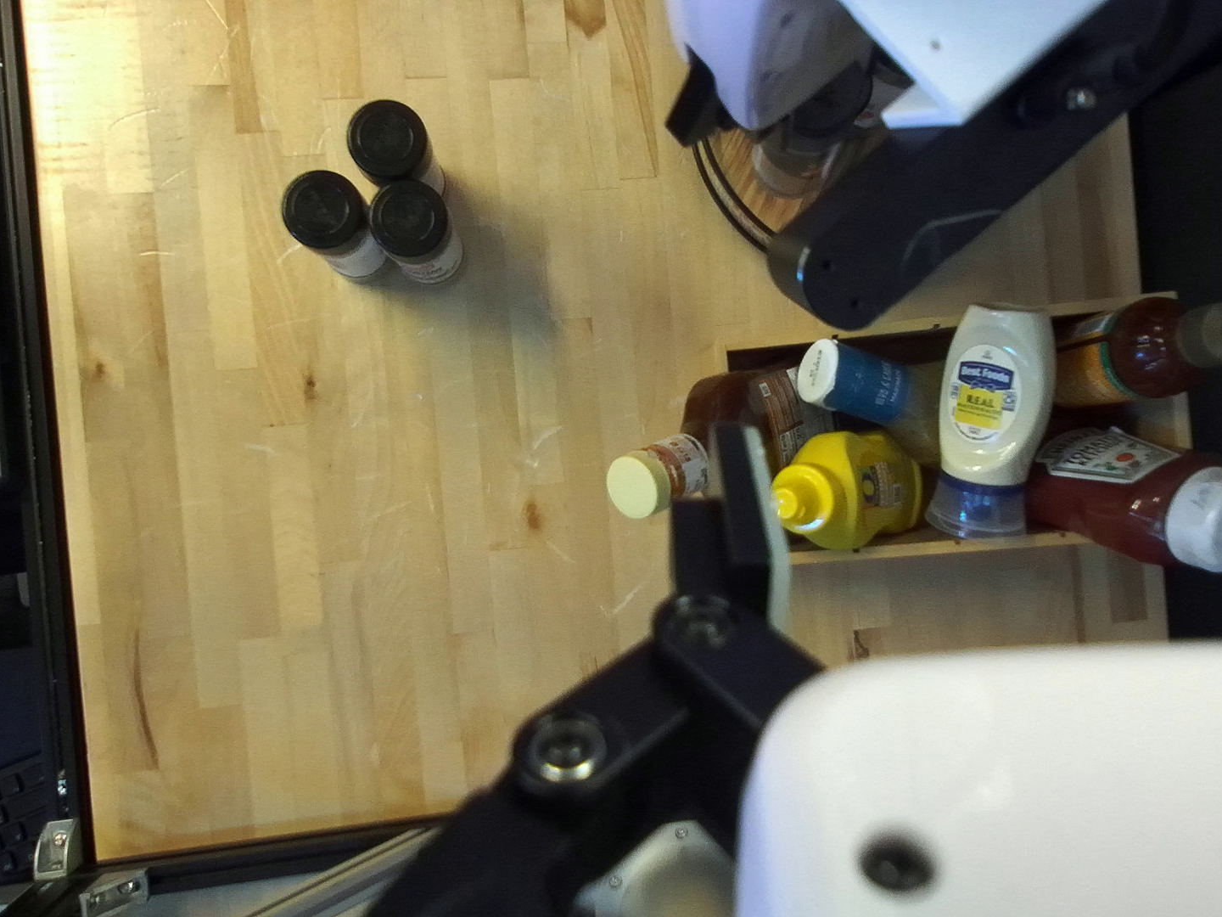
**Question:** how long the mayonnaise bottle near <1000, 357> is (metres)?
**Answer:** I'd put the mayonnaise bottle near <1000, 357> at 0.138 m.

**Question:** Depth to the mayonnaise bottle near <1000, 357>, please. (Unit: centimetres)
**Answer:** I'd say 50.9 cm.

